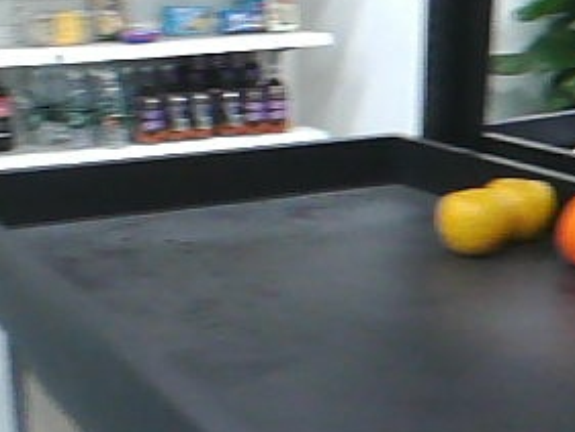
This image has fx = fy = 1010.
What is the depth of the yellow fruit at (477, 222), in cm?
115.2
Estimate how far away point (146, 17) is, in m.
3.317
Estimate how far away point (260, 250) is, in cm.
121.4
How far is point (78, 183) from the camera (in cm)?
132.9
